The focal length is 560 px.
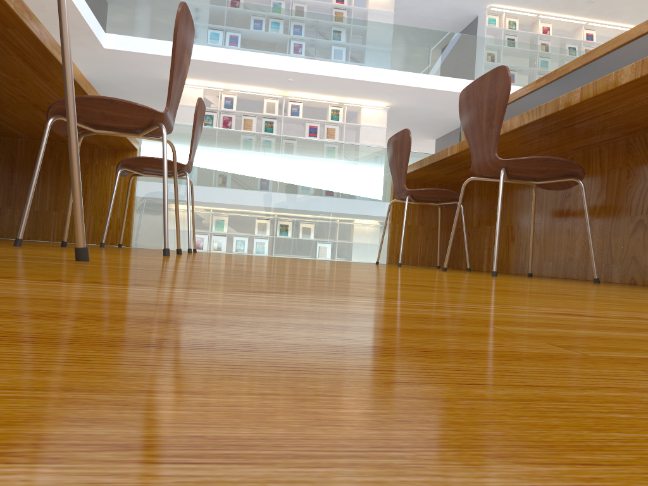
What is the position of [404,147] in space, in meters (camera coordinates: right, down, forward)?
(0.40, -0.48, 2.80)

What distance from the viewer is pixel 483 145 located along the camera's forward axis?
6.43ft

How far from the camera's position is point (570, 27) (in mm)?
10770

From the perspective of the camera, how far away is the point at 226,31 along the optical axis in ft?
27.5

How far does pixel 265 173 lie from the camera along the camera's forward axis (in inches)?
138

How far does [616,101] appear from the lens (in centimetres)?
171

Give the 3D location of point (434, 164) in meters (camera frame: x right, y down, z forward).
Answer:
(0.59, -0.42, 3.01)

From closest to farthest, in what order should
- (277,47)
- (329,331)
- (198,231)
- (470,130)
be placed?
(329,331) → (470,130) → (198,231) → (277,47)

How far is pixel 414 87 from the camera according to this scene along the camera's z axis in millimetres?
8801

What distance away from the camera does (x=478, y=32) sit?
34.7ft

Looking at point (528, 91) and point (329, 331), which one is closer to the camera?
point (329, 331)

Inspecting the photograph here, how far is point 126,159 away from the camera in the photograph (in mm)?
2405

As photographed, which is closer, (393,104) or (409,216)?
(409,216)

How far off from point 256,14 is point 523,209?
6.75 m

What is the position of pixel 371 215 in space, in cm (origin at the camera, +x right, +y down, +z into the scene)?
(31, -18, 369)

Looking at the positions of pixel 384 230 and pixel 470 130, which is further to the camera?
pixel 384 230

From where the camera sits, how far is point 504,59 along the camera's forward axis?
9.14 meters

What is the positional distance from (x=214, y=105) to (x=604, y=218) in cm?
843

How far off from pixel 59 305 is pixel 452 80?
30.4ft

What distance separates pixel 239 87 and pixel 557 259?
7.79 metres

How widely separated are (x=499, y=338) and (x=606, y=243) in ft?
7.47

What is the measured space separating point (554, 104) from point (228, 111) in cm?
810

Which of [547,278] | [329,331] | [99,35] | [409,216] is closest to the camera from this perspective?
[329,331]
